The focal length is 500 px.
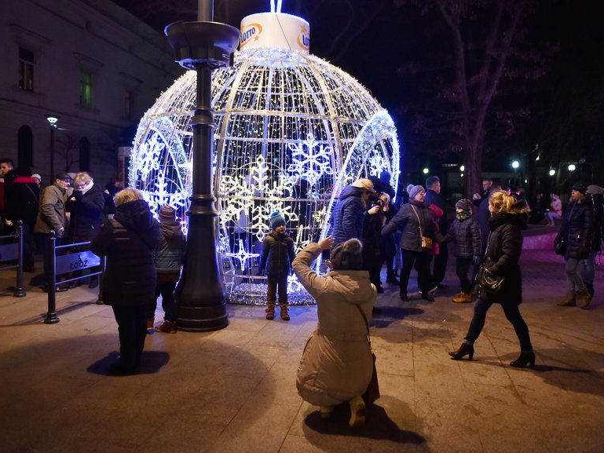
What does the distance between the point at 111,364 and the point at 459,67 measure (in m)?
16.5

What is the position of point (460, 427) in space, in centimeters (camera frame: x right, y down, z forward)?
(111, 140, 347)

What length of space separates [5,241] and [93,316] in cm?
559

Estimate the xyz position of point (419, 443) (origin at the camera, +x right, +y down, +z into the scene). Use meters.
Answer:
(0.77, 1.42, 3.25)

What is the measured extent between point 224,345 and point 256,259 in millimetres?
3527

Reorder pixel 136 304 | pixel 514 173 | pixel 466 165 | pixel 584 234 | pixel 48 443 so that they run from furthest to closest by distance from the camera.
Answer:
pixel 514 173
pixel 466 165
pixel 584 234
pixel 136 304
pixel 48 443

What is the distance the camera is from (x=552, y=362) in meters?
4.81

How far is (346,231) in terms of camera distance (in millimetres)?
5690

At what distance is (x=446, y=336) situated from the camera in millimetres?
5577

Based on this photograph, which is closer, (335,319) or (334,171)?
(335,319)

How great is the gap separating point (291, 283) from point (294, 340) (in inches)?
78.1

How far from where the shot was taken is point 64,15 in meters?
21.5

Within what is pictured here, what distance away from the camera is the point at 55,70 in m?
21.6

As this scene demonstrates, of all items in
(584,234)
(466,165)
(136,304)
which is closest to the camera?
(136,304)

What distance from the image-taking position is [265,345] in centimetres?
507

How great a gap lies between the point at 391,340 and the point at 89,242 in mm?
4238

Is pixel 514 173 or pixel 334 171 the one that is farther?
pixel 514 173

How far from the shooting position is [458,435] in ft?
11.0

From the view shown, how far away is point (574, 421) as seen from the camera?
11.8 ft

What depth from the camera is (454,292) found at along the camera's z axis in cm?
796

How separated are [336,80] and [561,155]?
57.6 ft

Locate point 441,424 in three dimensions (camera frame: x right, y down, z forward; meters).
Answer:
(0.98, 1.40, 3.50)

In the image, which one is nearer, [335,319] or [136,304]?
[335,319]
